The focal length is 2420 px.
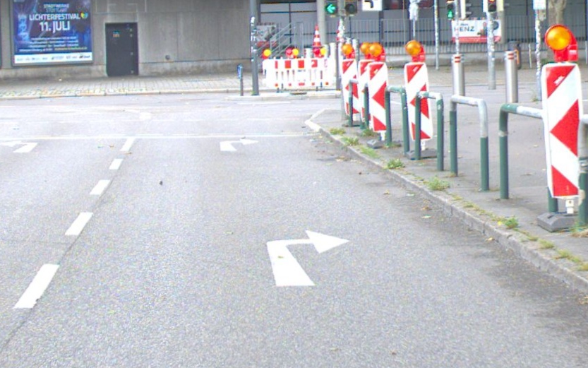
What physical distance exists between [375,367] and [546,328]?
178 cm

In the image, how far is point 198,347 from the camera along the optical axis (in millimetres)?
12665

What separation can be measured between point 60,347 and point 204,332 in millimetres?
1022

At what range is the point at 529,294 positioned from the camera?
1518 cm

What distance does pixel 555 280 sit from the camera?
1601cm

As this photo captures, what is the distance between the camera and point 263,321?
45.4ft

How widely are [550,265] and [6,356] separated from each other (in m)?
5.75

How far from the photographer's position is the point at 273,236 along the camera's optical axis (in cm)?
2024

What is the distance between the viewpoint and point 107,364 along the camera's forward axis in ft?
39.7

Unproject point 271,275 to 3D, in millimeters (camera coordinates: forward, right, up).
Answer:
(16659, -153, -624)

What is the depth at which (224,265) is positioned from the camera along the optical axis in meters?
17.5

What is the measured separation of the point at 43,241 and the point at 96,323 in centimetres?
596

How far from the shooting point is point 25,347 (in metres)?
12.7

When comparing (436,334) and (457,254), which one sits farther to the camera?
(457,254)

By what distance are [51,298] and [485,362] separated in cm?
408

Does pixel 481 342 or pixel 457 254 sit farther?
pixel 457 254

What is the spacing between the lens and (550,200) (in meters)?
22.2

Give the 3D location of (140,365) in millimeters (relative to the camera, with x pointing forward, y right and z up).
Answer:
(12075, -758, -892)

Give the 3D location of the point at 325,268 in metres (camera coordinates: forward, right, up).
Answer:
(17.22, 0.23, -0.59)

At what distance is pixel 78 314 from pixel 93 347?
1.62 metres
